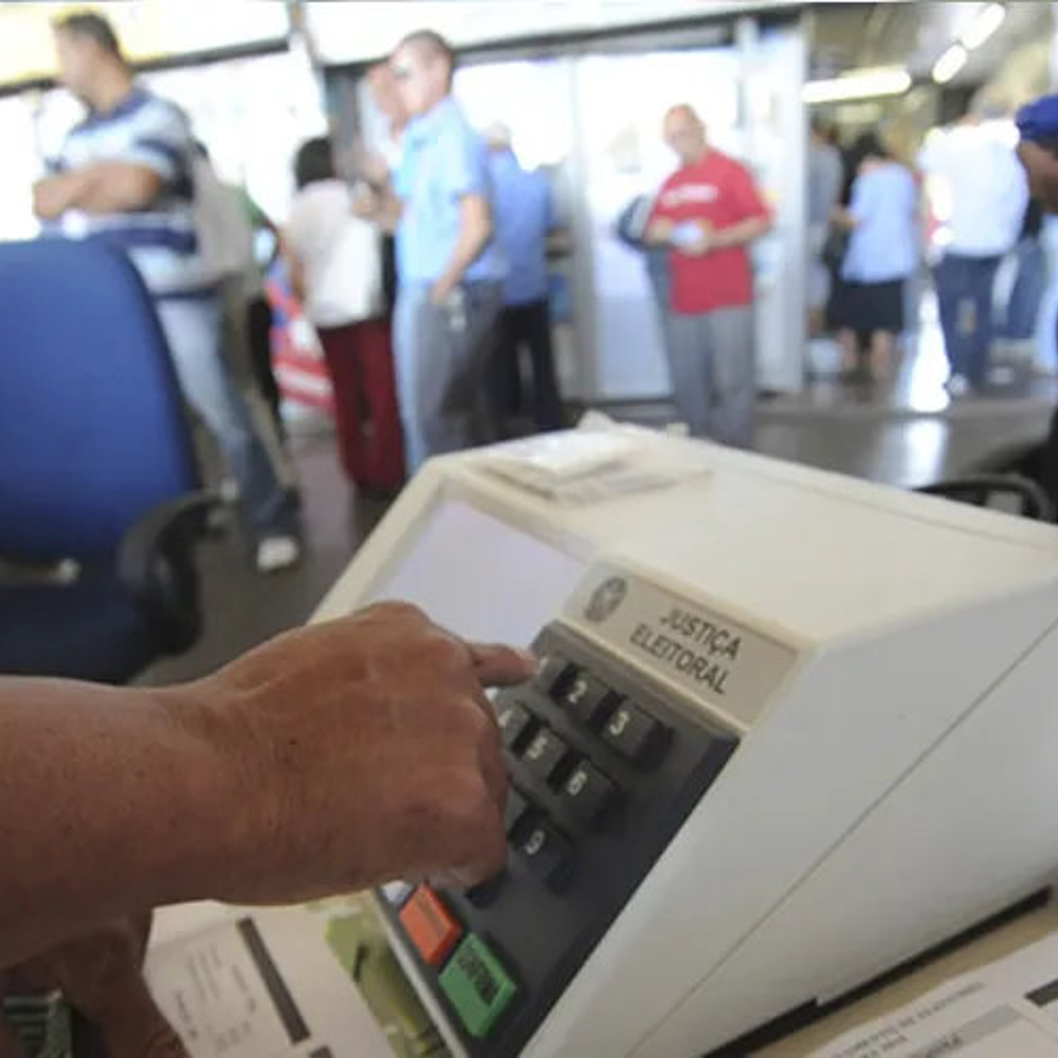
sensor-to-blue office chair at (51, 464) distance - 2307mm
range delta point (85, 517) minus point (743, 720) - 1445mm
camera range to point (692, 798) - 891mm
